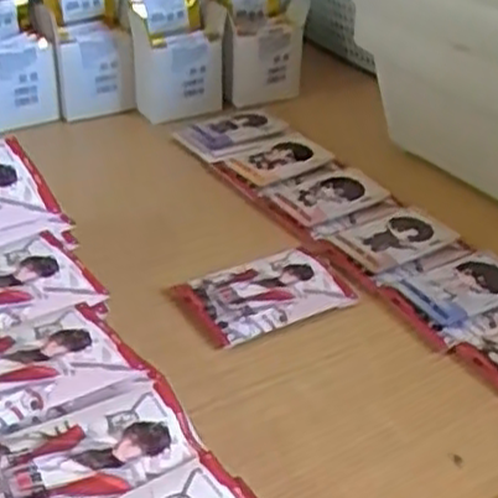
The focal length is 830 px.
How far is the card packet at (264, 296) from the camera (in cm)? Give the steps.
Edges: (170, 288), (357, 299)
Actual size: about 12.6 cm
Size in the image = sqrt((357 - 170)^2 + (299 - 288)^2) = 187 px
Depth = focal length * actual size / size in the image = 830 * 12.6 / 187 = 55.9 cm
